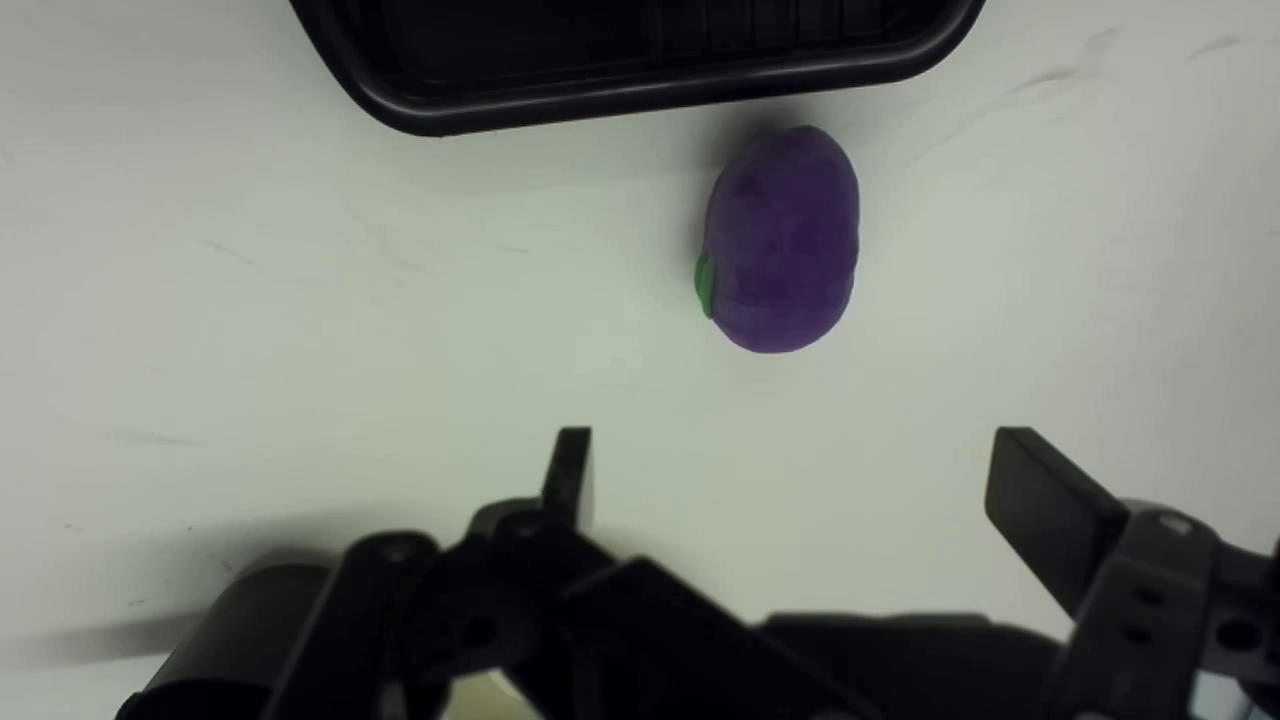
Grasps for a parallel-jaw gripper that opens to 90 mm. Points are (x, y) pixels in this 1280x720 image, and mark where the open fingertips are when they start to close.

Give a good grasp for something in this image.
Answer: [[683, 230], [872, 248]]

